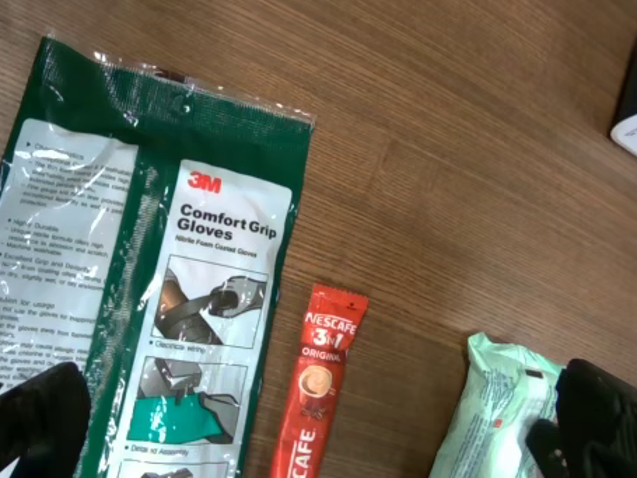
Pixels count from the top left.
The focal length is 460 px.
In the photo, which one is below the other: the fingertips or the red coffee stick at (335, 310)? The fingertips.
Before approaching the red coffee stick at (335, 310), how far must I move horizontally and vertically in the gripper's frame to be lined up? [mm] Right by 5 millimetres, down by 77 millimetres.
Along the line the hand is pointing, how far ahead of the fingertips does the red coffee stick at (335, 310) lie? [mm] 131 millimetres.
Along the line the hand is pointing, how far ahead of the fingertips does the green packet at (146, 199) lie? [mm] 125 millimetres.
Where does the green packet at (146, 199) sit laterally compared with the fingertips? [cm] Left by 8.4 centimetres.
